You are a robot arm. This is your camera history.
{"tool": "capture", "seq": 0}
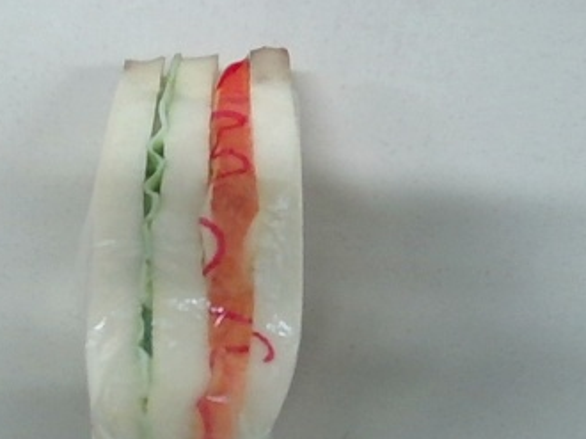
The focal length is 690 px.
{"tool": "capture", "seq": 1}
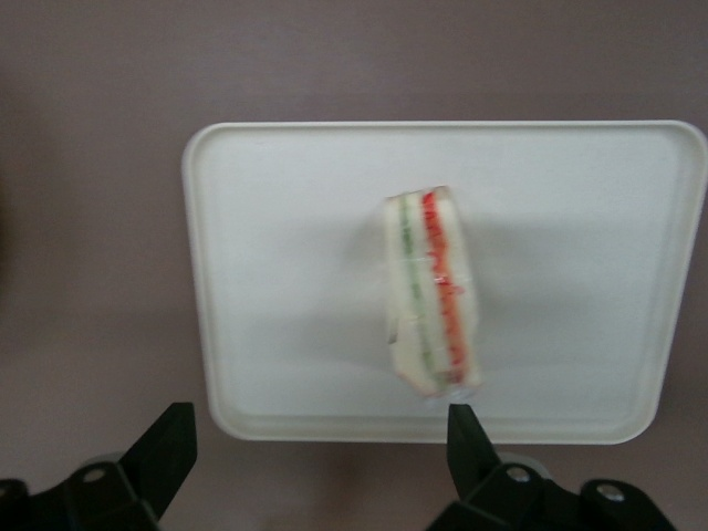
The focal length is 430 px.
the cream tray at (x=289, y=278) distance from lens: 34.6 centimeters
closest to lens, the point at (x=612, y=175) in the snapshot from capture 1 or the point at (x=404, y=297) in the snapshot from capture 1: The point at (x=404, y=297) in the snapshot from capture 1
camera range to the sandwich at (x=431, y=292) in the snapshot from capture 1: 25.7 centimeters
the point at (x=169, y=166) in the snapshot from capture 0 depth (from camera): 15.7 centimeters
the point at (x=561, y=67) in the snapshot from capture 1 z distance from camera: 29.7 centimeters
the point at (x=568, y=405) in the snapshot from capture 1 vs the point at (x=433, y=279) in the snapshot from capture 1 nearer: The point at (x=433, y=279) in the snapshot from capture 1
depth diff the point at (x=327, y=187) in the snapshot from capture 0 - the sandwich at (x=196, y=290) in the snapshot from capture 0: 8.5 centimeters
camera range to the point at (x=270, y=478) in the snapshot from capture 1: 40.2 centimeters
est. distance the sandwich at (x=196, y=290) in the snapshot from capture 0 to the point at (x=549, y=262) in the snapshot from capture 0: 14.5 centimeters
